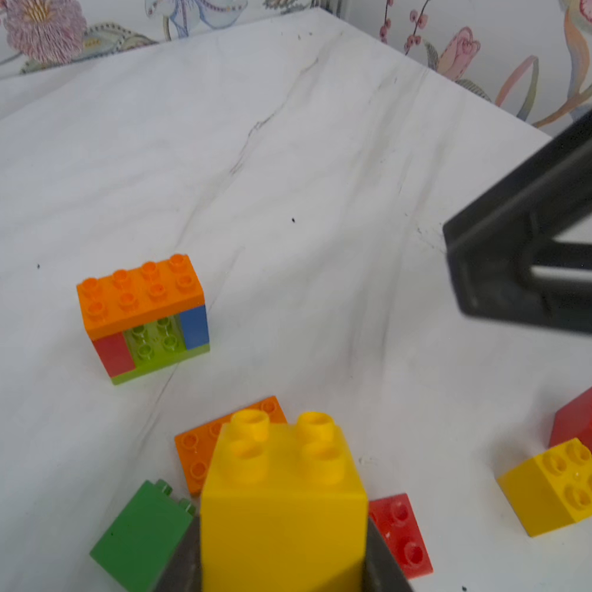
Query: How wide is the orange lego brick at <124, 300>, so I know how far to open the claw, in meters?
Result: I'd say 0.033 m.
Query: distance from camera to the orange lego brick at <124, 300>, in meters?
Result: Close to 0.214 m.
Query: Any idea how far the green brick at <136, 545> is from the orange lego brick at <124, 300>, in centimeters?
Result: 11.4 cm or so.
